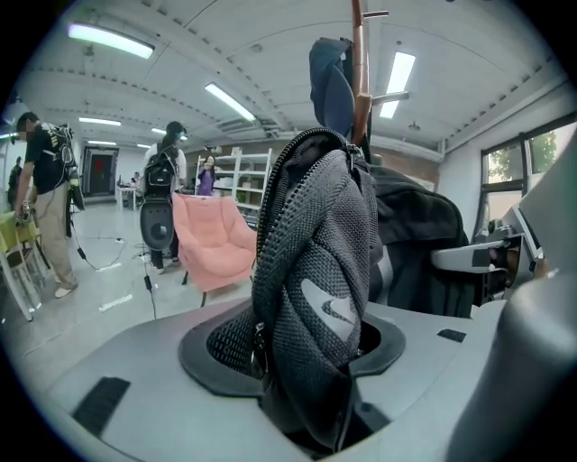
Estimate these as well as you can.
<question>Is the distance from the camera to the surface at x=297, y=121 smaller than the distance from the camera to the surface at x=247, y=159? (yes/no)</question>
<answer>Yes.</answer>
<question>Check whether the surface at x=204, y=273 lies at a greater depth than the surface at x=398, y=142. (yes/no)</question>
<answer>No.</answer>
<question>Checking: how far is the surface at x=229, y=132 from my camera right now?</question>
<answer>331cm.</answer>
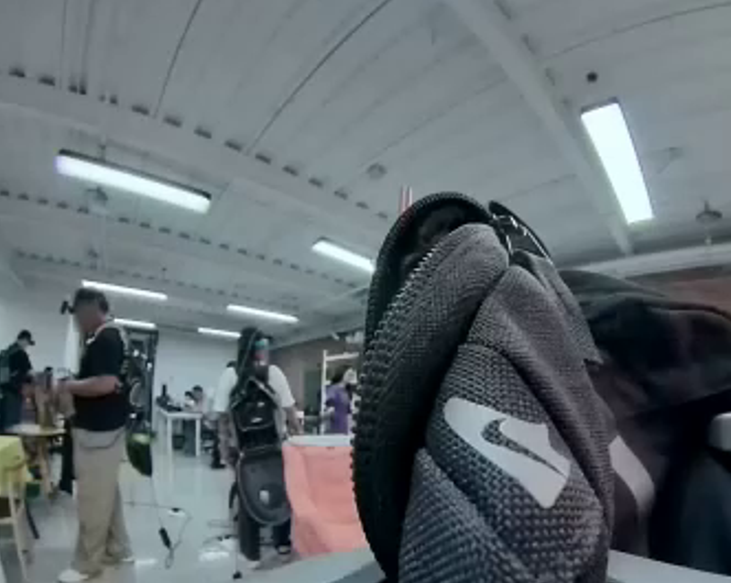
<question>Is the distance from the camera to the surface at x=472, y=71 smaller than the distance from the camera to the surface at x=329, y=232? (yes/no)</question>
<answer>Yes.</answer>
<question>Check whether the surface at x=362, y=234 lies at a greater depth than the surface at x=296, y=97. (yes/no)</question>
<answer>Yes.</answer>
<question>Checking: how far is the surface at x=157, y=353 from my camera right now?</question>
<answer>638cm.</answer>
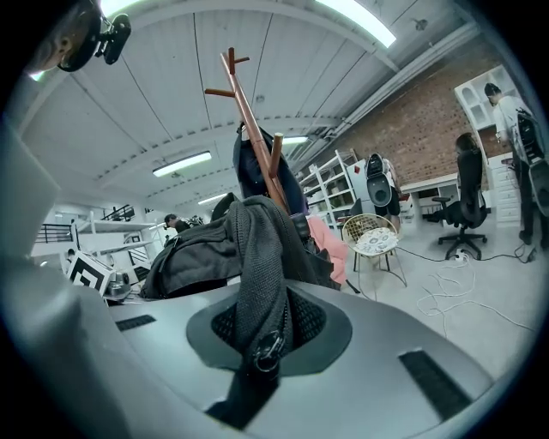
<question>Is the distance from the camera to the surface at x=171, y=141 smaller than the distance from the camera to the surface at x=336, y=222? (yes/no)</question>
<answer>Yes.</answer>
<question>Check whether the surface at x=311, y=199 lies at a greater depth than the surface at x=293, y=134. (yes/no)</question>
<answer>Yes.</answer>
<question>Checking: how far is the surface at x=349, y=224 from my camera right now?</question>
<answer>140cm.</answer>
